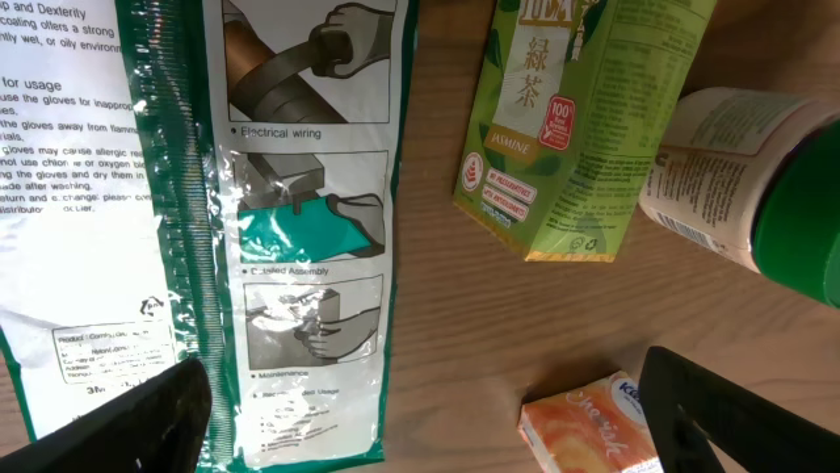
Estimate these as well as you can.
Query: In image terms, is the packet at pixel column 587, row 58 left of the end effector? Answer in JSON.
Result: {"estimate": false}
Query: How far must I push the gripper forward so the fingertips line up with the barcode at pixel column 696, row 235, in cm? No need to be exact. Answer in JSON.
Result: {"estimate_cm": 9}
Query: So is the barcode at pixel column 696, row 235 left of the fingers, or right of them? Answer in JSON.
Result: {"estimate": "right"}
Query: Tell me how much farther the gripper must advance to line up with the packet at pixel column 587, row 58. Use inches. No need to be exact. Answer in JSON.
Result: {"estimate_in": 2}
